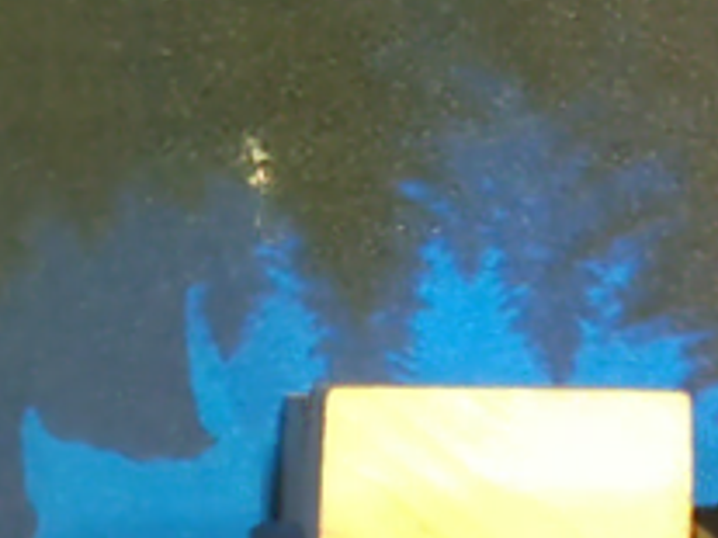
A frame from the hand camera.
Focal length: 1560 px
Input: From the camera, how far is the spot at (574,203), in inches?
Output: 12.1 in
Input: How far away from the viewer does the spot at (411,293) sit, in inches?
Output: 11.9 in
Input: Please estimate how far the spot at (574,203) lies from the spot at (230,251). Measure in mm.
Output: 67 mm
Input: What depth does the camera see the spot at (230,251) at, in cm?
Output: 29.8 cm
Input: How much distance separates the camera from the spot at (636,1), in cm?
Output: 31.0 cm
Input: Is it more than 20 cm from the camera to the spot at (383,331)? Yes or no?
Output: Yes
